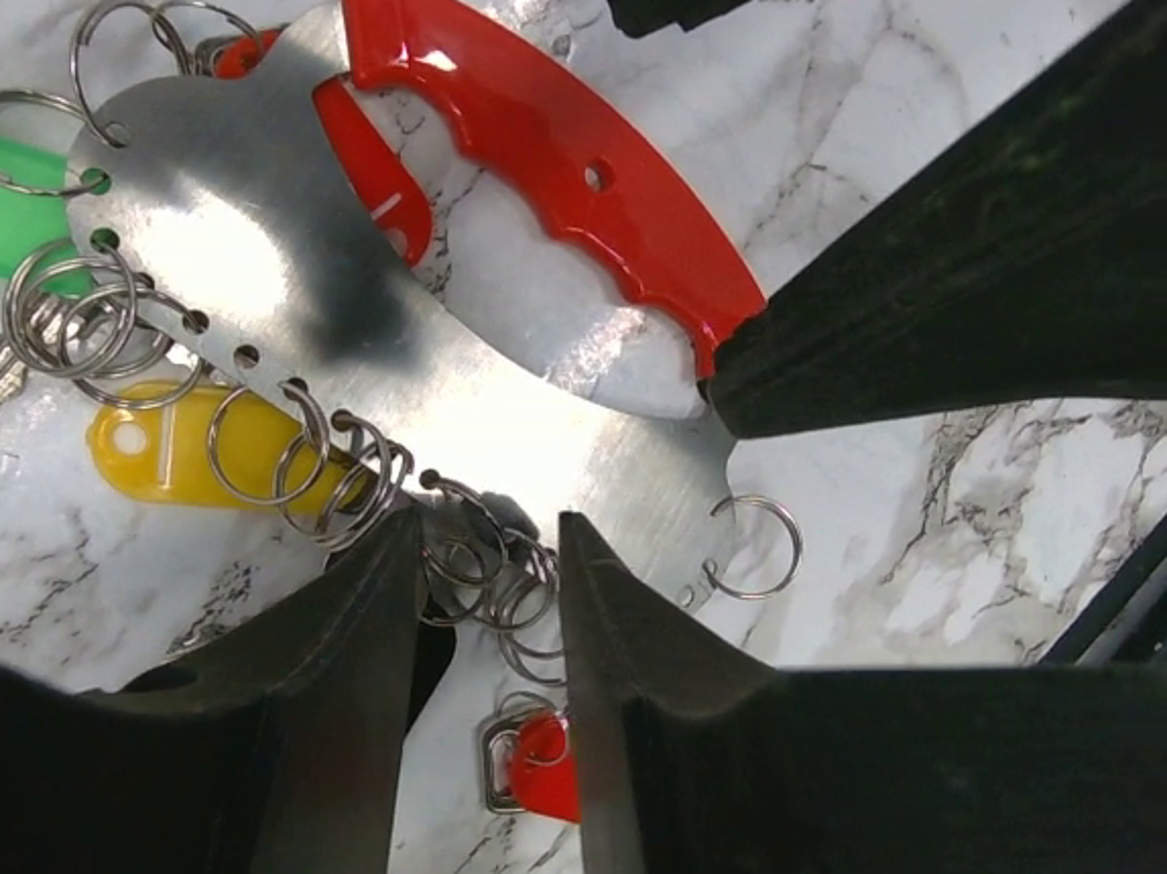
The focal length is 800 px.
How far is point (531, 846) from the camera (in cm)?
17.9
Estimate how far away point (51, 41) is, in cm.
13.3
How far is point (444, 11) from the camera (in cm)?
14.8
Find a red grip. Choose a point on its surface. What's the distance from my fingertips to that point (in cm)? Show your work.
Where the fingertips would meet: pixel (487, 531), depth ~ 14.9 cm
Red grip: pixel (523, 116), depth ~ 15.6 cm
Forward = object depth - fingertip depth = 15.6 - 14.9 = 0.7 cm
Right of the fingertips ~ 0.7 cm
Down from the fingertips ~ -8.0 cm
Straight-line distance = sqrt(forward**2 + right**2 + down**2) = sqrt(0.7**2 + 0.7**2 + (-8.0)**2) = 8.1 cm
